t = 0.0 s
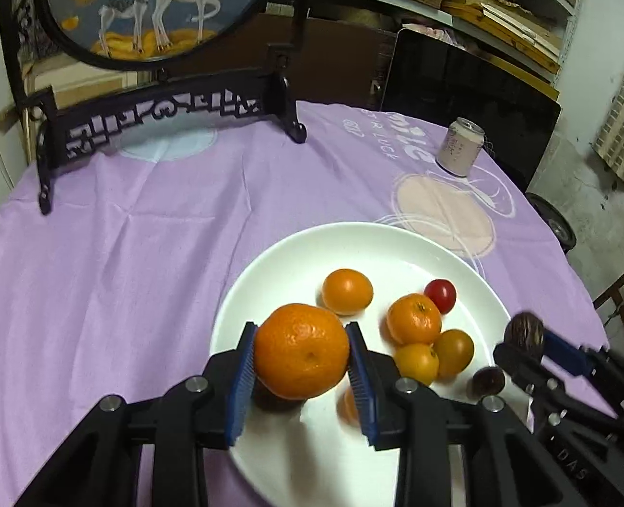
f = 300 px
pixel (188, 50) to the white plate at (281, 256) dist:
297 mm.
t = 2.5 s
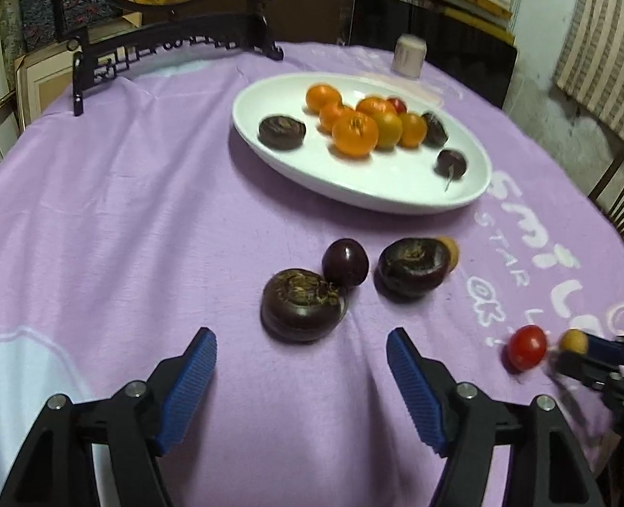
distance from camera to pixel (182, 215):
184 mm.
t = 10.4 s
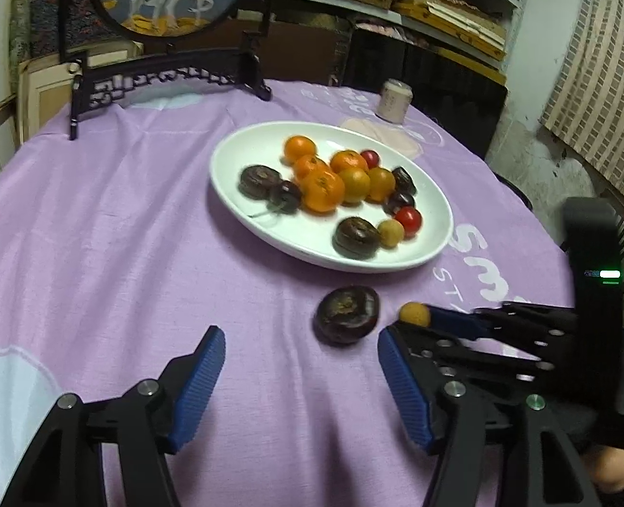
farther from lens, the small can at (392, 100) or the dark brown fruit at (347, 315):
The small can.
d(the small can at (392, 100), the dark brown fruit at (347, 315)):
531 mm.
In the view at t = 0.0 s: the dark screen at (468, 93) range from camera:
946 mm.
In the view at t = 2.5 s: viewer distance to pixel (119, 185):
200 mm.
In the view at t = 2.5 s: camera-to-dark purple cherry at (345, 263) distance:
154 mm.
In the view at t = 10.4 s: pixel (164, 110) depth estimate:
423 mm.
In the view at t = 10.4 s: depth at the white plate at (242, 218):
211 mm.
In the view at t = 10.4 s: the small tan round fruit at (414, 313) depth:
195 mm.
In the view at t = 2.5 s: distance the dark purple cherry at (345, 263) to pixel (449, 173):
170 mm.
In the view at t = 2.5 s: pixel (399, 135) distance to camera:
257 mm.
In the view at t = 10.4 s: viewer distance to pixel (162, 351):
158 mm.
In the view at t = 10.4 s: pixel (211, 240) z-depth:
235 mm.
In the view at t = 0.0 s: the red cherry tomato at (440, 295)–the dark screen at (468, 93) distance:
1119 mm.
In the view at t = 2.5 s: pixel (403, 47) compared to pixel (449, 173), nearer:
Pixel (449, 173).
